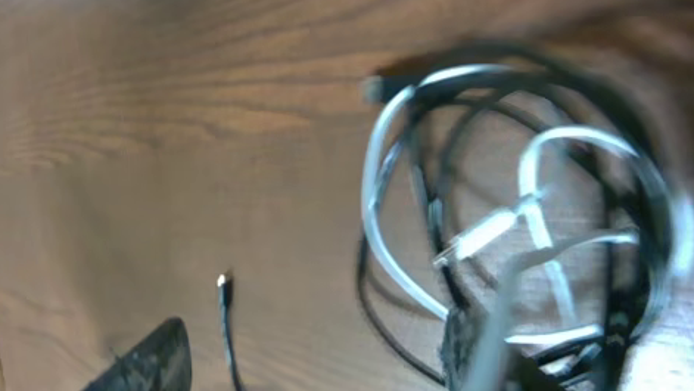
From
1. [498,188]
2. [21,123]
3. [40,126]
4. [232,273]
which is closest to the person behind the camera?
[498,188]

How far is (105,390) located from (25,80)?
2.035 ft

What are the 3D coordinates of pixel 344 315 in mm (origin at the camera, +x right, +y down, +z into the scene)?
(-2, 72, 290)

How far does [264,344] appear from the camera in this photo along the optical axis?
1.125 feet

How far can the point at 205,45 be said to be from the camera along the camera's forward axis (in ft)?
1.062

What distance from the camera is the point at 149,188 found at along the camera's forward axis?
0.403 m

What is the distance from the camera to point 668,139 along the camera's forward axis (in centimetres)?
17.8

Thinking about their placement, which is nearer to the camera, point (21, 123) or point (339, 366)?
point (339, 366)

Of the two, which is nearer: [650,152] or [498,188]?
[650,152]

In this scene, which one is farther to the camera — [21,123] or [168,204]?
[21,123]

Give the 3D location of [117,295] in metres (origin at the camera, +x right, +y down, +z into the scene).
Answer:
(-0.242, 0.106, 0.485)

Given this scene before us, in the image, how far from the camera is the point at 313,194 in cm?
28.7

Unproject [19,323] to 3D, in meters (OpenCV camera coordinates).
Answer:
(-0.537, 0.211, 0.740)

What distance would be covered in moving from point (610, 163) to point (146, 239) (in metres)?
0.370

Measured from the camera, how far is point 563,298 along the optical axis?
0.691 ft

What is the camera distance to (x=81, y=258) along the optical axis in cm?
52.8

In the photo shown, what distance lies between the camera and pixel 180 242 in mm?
388

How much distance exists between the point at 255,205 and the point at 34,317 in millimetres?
575

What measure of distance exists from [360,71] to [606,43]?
0.112 m

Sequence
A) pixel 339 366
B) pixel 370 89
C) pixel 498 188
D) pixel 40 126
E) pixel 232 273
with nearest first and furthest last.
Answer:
pixel 498 188 < pixel 370 89 < pixel 339 366 < pixel 232 273 < pixel 40 126

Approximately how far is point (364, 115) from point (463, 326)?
0.592 feet

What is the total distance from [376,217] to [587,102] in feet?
0.377

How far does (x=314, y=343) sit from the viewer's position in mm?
311
